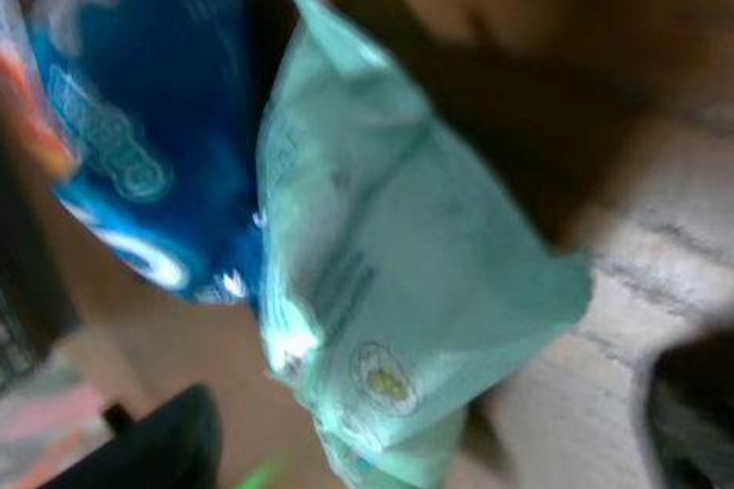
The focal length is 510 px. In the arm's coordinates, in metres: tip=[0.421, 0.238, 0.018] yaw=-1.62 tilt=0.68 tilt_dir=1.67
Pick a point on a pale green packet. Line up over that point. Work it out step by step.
Pale green packet: at (388, 292)
Spot straight below the gripper: (414, 413)
Offset right in the picture: about -0.004 m
Offset up in the picture: about 0.027 m
Picture right, in the arm's axes = (cos(yaw), sin(yaw)) = (cos(-1.62), sin(-1.62)) = (-0.049, -0.999)
Picture up, in the arm's axes = (-sin(yaw), cos(yaw)) = (0.999, -0.049)
Move = offset right * picture right + offset up * picture up = -0.004 * (-0.049, -0.999) + 0.027 * (0.999, -0.049) = (0.027, 0.003) m
Target = tip + move = (0.421, 0.238) + (0.027, 0.003) = (0.448, 0.241) m
Length of the move = sqrt(0.027^2 + 0.003^2) = 0.027 m
Already lined up (within 0.02 m)? 0.027 >= 0.02, so no
